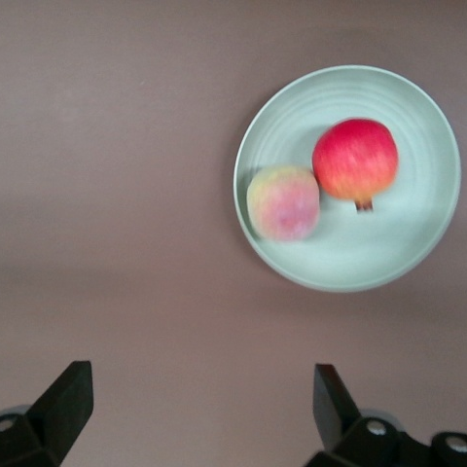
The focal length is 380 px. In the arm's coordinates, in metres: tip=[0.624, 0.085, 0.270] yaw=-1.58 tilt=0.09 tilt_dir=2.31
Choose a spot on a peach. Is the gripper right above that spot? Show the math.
Peach: at (283, 192)
Where the gripper would land: (235, 246)
Gap right in the picture ≈ 0.048 m
Gap up in the picture ≈ 0.063 m
Picture right, in the arm's axes = (cos(yaw), sin(yaw)) = (cos(-1.58), sin(-1.58)) = (-0.009, -1.000)
Picture up, in the arm's axes = (-sin(yaw), cos(yaw)) = (1.000, -0.009)
Move = gap right * picture right + gap up * picture up = 0.048 * (-0.009, -1.000) + 0.063 * (1.000, -0.009) = (0.063, -0.049) m
New position = tip + move = (0.624, 0.085) + (0.063, -0.049) = (0.687, 0.036) m
Length of the move = sqrt(0.063^2 + (-0.049)^2) = 0.080 m
Lined up (within 0.02 m)? 0.080 >= 0.02, so no
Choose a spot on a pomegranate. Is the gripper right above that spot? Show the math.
Pomegranate: at (355, 155)
Where the gripper would land: (235, 246)
Gap right in the picture ≈ 0.112 m
Gap up in the picture ≈ 0.096 m
Picture right, in the arm's axes = (cos(yaw), sin(yaw)) = (cos(-1.58), sin(-1.58)) = (-0.009, -1.000)
Picture up, in the arm's axes = (-sin(yaw), cos(yaw)) = (1.000, -0.009)
Move = gap right * picture right + gap up * picture up = 0.112 * (-0.009, -1.000) + 0.096 * (1.000, -0.009) = (0.095, -0.113) m
New position = tip + move = (0.624, 0.085) + (0.095, -0.113) = (0.719, -0.028) m
Length of the move = sqrt(0.095^2 + (-0.113)^2) = 0.148 m
Lined up (within 0.02 m)? 0.148 >= 0.02, so no
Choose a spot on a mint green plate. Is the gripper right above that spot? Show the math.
Mint green plate: at (355, 252)
Where the gripper would land: (235, 246)
Gap right in the picture ≈ 0.132 m
Gap up in the picture ≈ -0.006 m
Picture right, in the arm's axes = (cos(yaw), sin(yaw)) = (cos(-1.58), sin(-1.58)) = (-0.009, -1.000)
Picture up, in the arm's axes = (-sin(yaw), cos(yaw)) = (1.000, -0.009)
Move = gap right * picture right + gap up * picture up = 0.132 * (-0.009, -1.000) + (-0.006) * (1.000, -0.009) = (-0.007, -0.132) m
New position = tip + move = (0.624, 0.085) + (-0.007, -0.132) = (0.617, -0.047) m
Length of the move = sqrt((-0.007)^2 + (-0.132)^2) = 0.132 m
Lined up (within 0.02 m)? 0.132 >= 0.02, so no
